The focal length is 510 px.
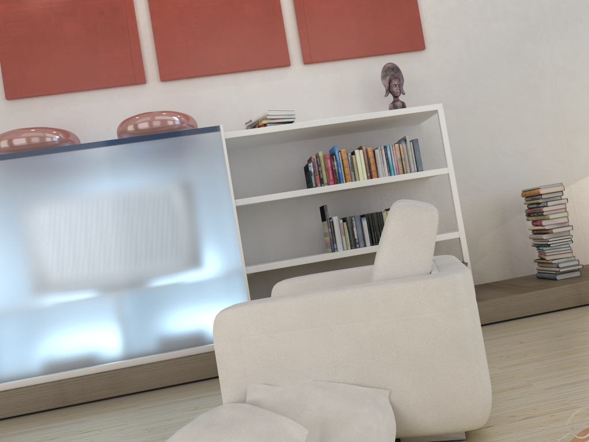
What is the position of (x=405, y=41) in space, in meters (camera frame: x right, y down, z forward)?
(0.89, -1.44, 4.10)

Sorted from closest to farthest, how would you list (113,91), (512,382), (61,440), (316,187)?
(512,382) < (61,440) < (316,187) < (113,91)

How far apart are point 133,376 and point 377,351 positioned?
76.0 inches

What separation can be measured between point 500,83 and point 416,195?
3.92 ft

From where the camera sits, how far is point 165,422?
245 centimetres

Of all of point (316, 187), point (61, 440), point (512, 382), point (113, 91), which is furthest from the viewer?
point (113, 91)

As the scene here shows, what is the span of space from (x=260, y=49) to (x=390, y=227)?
260 centimetres

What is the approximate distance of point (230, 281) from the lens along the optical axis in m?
3.20

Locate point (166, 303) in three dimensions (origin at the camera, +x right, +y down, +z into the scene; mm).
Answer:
(-790, 506, 3148)

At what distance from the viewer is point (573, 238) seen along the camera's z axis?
13.9 feet

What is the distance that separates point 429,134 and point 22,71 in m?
3.13

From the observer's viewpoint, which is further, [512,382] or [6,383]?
[6,383]

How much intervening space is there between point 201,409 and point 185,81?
96.4 inches

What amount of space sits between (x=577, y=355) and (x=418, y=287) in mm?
1313

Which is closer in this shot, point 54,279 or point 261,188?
point 54,279

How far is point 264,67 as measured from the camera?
3.95 m

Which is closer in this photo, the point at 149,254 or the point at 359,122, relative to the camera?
the point at 149,254

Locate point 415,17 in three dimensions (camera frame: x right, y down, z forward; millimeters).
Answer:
(978, -1643, 4121)

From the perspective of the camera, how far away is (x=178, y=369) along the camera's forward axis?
3.11 metres

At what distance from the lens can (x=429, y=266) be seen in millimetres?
1790

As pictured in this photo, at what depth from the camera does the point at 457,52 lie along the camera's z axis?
4.19 metres

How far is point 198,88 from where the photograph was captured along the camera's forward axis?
154 inches

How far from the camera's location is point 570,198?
4245 mm
